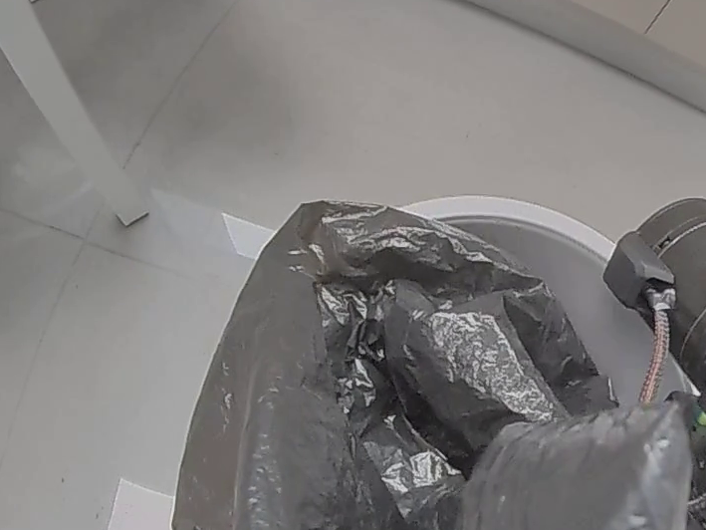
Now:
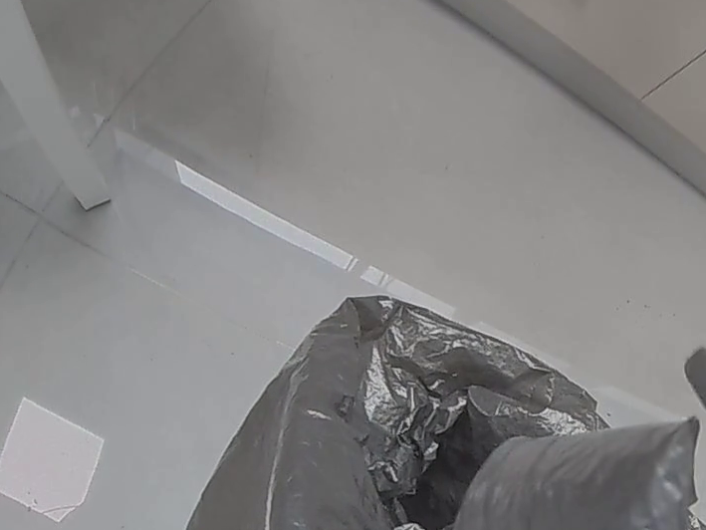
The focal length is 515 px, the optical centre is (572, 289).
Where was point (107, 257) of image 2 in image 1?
[150, 265]
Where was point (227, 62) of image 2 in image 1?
[240, 75]
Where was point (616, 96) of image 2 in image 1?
[621, 41]
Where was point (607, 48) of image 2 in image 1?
out of view
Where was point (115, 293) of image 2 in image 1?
[161, 296]
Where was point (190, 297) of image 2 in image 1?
[234, 289]
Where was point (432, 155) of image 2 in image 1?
[450, 125]
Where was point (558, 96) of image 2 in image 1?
[564, 54]
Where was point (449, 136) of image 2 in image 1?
[464, 106]
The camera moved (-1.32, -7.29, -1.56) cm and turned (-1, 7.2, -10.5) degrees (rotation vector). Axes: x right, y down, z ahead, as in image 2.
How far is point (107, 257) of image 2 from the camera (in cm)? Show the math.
In image 1: (150, 265)
Lens distortion: too large to triangulate
Estimated depth ≈ 34.6 cm
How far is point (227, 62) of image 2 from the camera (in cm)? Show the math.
In image 1: (240, 75)
Lens distortion: too large to triangulate
Estimated depth ≈ 43.3 cm
